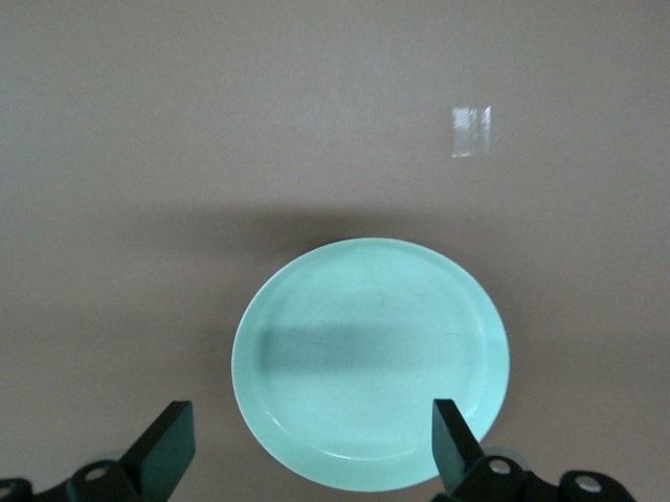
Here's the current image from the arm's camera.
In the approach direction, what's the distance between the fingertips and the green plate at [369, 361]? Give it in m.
0.120
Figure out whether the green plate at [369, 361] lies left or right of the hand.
right
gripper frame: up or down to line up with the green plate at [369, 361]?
down
